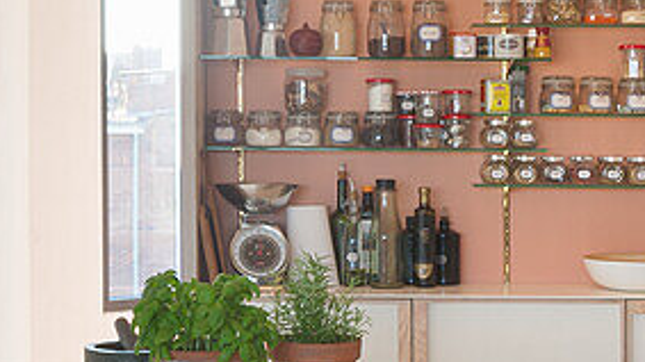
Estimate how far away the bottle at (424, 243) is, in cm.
468.4
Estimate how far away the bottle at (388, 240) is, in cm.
467.6
